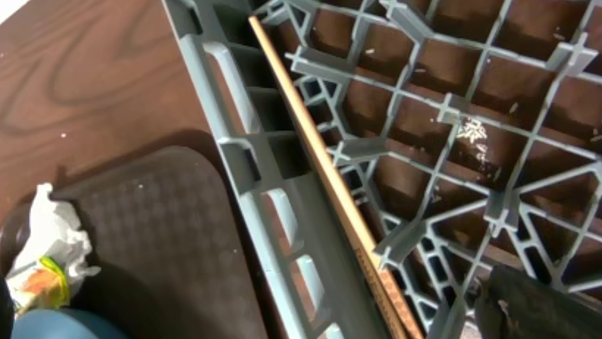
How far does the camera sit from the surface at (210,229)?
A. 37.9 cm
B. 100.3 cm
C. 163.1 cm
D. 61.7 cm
A
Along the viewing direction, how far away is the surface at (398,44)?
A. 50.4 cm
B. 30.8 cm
B
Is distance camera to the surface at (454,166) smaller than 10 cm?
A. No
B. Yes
A
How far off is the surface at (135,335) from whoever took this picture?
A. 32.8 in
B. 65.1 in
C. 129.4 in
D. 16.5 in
D
